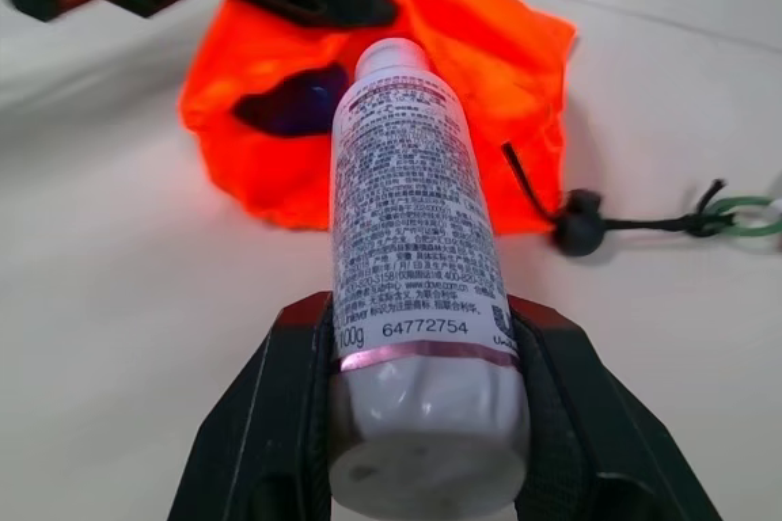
* **the white tube real width (metres):** 0.027
* **the white tube depth (from camera) (metres):** 0.095
